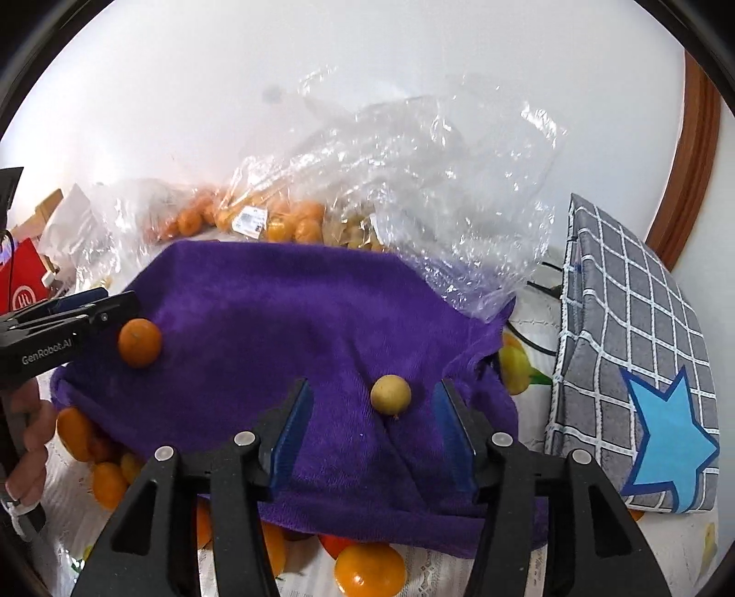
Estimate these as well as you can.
How far is it from the surface at (151, 295) over to the surface at (280, 381)?
[A] 113 mm
[B] 181 mm
=> [B]
From the camera's viewpoint, is the surface at (280, 381) closer in than the surface at (442, 399)?
[A] No
[B] Yes
=> [A]
whether the surface at (319, 222) is farther from the viewer than the surface at (534, 221)
[A] No
[B] Yes
=> [B]
